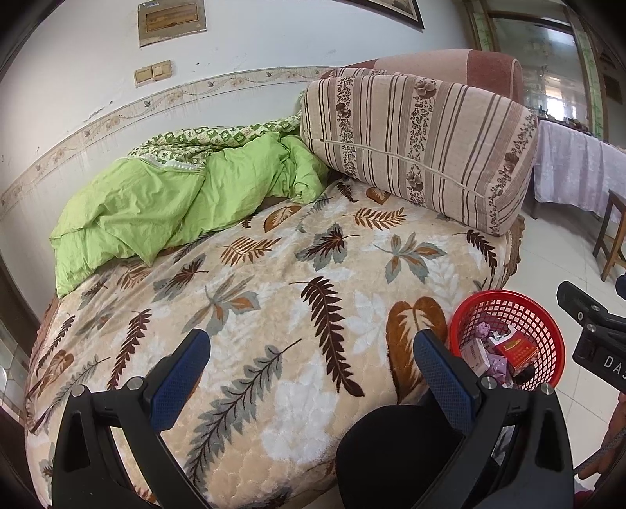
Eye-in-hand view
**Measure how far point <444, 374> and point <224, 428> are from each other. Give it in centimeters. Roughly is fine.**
26

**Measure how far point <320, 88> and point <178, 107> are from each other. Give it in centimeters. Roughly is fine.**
62

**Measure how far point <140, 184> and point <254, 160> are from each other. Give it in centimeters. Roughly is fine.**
39

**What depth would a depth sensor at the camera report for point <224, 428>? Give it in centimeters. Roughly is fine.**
22

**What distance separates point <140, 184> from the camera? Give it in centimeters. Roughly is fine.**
58

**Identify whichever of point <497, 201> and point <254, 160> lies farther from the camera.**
point <254, 160>

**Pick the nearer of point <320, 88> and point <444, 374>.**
point <444, 374>

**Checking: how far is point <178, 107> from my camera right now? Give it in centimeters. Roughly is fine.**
76

